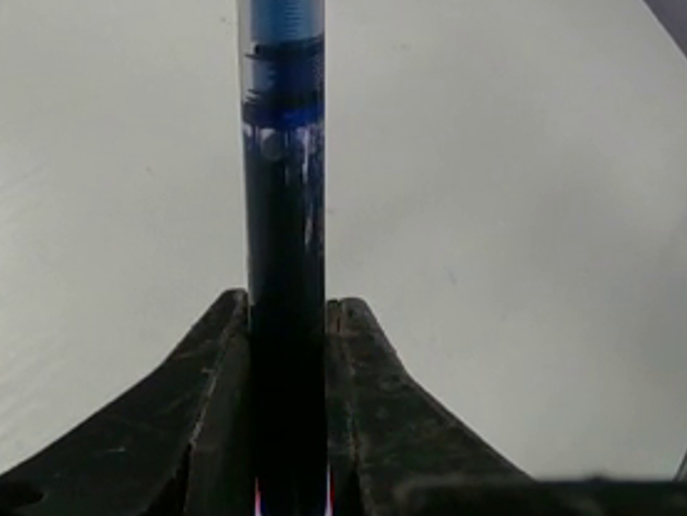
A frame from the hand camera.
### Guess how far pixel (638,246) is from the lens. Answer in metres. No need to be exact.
Approximately 0.53 m.

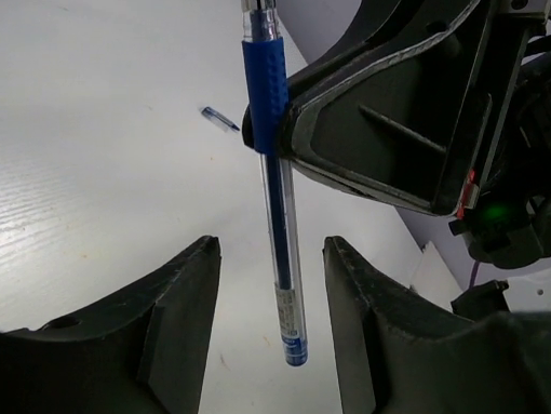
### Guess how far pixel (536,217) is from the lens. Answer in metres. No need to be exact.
Approximately 0.25 m.

